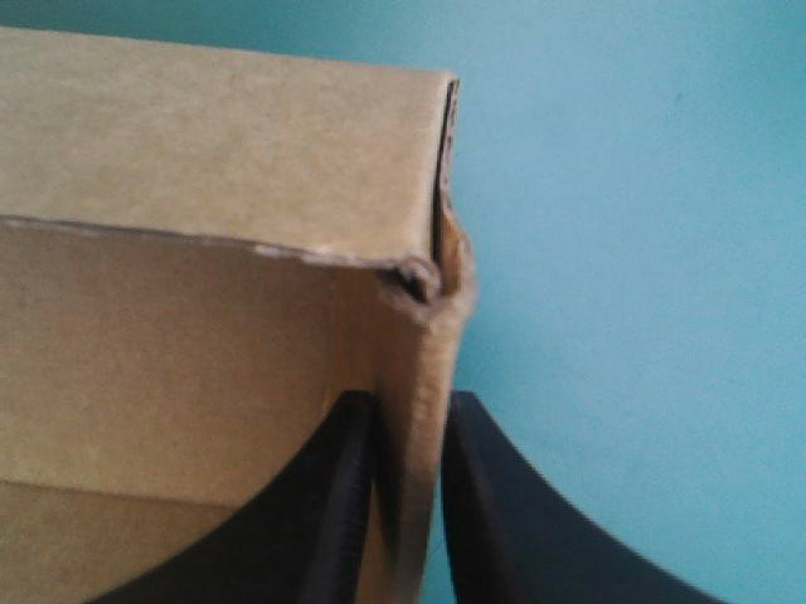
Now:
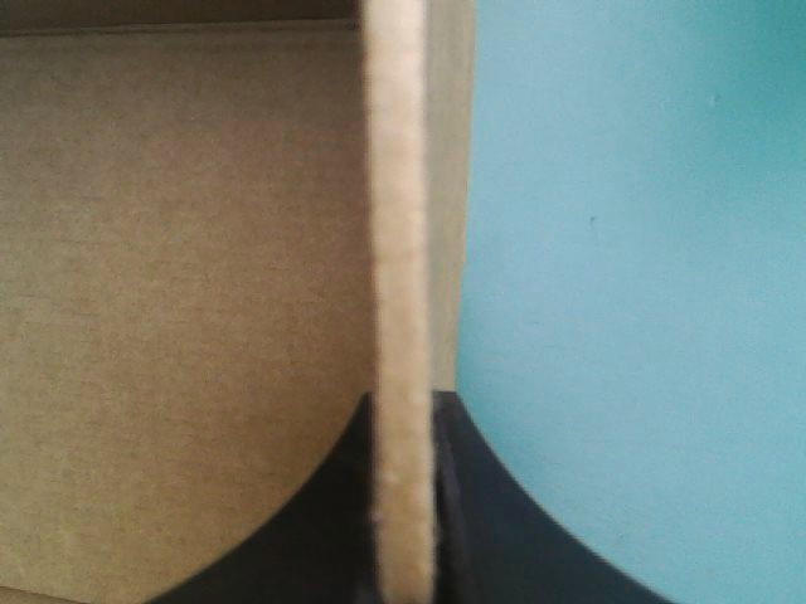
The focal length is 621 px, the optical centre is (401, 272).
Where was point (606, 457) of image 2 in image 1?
[607, 370]
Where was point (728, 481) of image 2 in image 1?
[735, 410]
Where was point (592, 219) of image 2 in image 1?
[642, 94]
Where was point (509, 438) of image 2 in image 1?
[502, 338]
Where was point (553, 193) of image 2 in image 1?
[601, 54]
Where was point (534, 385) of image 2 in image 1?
[540, 283]
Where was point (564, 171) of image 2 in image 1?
[619, 29]
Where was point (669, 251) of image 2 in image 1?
[725, 144]
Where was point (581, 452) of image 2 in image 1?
[580, 362]
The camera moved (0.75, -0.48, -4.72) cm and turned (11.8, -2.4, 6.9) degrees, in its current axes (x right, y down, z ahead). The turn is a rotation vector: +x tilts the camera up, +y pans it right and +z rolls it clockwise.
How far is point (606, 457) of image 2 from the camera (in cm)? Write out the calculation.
Match in image 1: (607, 370)
Lens distortion: small
With the camera's turn undone = (607, 370) rotated by (-11.8, 2.4, -6.9) degrees = (667, 480)
Disparity in x = 667 − 606 = 61 px
Pixels from centre = 667 − 401 = 266 px
Depth = (focal length × move right − pixels from centre × move ahead) ÷ disparity = (621 × 0.75 − 266 × (-4.72)) ÷ 61 = (465.75 − (-1255.52)) ÷ 61 = 1721.27 ÷ 61 = 28.2 cm
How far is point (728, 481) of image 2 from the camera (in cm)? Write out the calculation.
Match in image 1: (735, 410)
Lens distortion: small
With the camera's turn undone = (735, 410) rotated by (-11.8, 2.4, -6.9) degrees = (816, 510)
Disparity in x = 816 − 728 = 88 px
Pixels from centre = 816 − 401 = 415 px
Depth = (focal length × move right − pixels from centre × move ahead) ÷ disparity = (621 × 0.75 − 415 × (-4.72)) ÷ 88 = (465.75 − (-1958.8)) ÷ 88 = 2424.55 ÷ 88 = 27.6 cm
